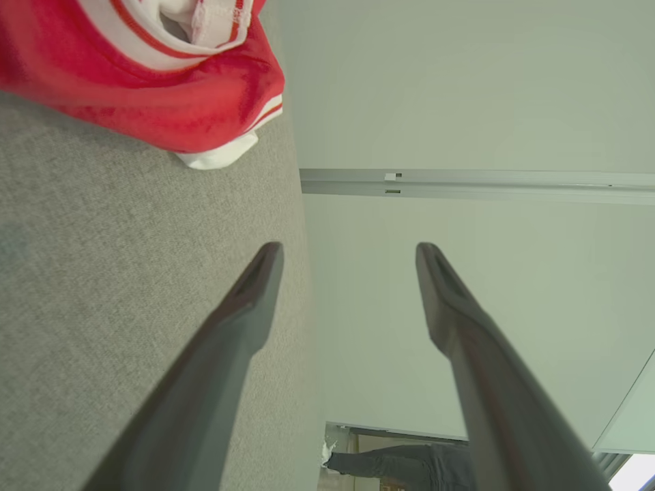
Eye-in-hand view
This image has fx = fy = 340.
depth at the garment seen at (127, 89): 10.1 cm
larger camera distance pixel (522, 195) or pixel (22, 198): pixel (522, 195)
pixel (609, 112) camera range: 54.4 cm
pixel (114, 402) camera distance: 14.8 cm
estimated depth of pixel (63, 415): 12.7 cm
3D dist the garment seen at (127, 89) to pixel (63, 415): 12.1 cm
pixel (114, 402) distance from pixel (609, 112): 76.3 cm
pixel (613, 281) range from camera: 72.7 cm
